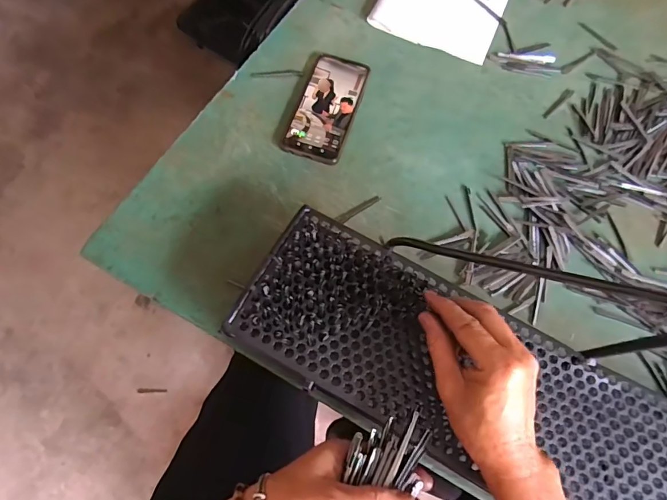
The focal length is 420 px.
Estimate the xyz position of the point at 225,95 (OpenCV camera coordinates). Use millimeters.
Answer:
(-142, -204, 550)

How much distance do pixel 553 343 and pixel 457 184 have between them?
220mm

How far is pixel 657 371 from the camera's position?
17.35 inches

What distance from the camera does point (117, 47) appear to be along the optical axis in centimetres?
137.5

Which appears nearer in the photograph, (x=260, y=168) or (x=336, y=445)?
(x=336, y=445)

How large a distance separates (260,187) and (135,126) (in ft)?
3.268

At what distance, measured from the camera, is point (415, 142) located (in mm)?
532

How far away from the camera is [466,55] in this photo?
602 mm

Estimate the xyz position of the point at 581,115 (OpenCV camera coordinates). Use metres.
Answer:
(0.337, -0.183, 0.566)

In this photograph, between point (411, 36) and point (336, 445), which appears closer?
point (336, 445)

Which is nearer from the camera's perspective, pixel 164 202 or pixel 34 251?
pixel 164 202

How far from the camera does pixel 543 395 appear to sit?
363 mm

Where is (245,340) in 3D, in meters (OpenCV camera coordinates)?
(-0.078, 0.081, 0.372)

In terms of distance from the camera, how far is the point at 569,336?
0.449m

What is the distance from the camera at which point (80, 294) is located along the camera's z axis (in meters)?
1.056

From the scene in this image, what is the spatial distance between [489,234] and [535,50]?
12.67 inches

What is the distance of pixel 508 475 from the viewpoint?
27.6 centimetres

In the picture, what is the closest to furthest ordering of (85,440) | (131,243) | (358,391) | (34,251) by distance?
(358,391) < (131,243) < (85,440) < (34,251)

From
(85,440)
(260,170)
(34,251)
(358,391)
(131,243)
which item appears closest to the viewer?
(358,391)

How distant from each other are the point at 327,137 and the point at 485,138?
20.7cm

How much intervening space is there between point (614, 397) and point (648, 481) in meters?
0.066

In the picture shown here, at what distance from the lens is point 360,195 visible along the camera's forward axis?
50.2 cm

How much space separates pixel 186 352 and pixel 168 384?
8.3cm
